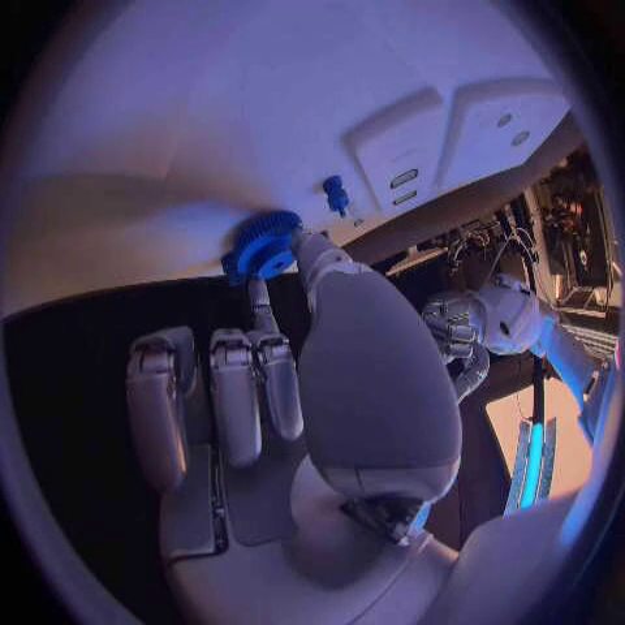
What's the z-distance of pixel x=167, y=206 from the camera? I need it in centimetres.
About 6.5 cm.
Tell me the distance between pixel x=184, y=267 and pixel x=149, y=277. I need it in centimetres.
About 3.2 cm.
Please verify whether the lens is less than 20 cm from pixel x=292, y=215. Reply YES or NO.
YES.
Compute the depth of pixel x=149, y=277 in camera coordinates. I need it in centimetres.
About 11.1 cm.
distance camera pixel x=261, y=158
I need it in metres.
About 0.068 m.
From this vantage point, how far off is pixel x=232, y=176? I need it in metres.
About 0.071 m.
